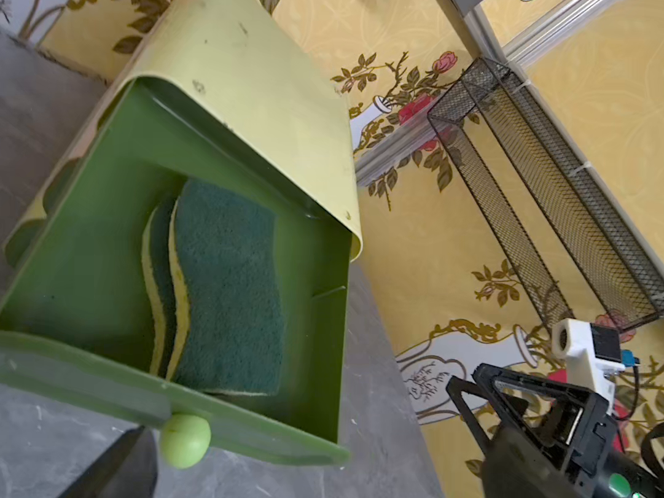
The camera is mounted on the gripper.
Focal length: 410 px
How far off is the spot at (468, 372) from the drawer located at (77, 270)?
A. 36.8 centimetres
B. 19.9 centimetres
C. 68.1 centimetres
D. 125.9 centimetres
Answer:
C.
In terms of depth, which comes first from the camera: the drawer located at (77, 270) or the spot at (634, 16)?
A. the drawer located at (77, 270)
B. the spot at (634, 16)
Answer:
A.
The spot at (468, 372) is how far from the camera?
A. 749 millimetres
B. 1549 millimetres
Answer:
A.
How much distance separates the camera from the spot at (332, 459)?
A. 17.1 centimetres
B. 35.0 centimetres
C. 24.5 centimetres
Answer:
C.
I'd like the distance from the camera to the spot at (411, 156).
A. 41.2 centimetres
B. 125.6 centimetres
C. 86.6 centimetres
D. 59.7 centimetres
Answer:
C.
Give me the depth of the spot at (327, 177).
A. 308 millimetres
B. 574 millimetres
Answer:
A.
